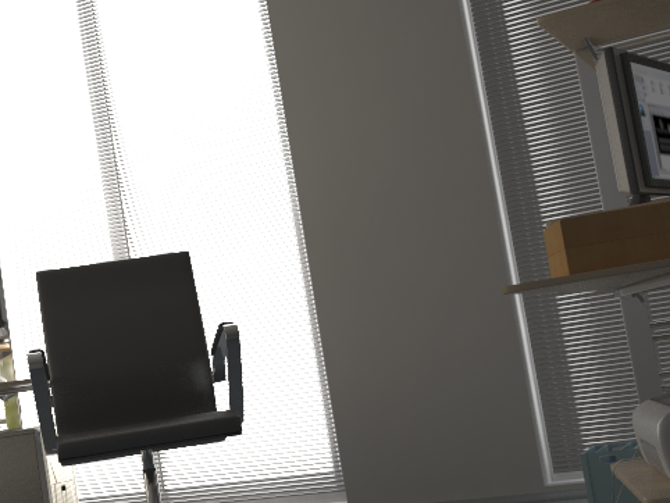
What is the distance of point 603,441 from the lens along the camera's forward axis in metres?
4.75

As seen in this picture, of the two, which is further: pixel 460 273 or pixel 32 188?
pixel 32 188

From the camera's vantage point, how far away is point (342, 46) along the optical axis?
16.7 feet

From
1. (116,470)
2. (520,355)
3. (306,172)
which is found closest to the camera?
(520,355)

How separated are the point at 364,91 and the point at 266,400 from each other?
1.41m

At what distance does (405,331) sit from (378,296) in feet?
0.58

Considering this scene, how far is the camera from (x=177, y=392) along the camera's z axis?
3667mm

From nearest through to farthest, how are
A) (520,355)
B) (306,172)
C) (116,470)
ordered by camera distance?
(520,355), (306,172), (116,470)

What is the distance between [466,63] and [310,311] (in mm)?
1231

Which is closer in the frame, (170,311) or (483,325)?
(170,311)

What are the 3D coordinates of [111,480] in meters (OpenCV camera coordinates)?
(-1.04, 1.07, 5.67)

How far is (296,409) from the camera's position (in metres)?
5.20

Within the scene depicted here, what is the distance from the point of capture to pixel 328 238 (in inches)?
201

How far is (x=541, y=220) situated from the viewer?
15.9 feet

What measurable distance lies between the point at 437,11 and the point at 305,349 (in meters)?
1.48

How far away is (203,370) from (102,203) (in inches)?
87.9

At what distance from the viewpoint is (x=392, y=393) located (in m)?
4.99

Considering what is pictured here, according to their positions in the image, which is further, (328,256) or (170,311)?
(328,256)

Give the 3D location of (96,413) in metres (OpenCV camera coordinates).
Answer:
(-0.71, 0.48, 3.61)

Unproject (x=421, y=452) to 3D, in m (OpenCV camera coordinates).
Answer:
(0.34, 0.79, 4.93)

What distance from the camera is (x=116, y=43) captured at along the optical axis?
18.4 ft

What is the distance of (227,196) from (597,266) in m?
3.11

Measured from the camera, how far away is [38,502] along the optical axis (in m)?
4.31
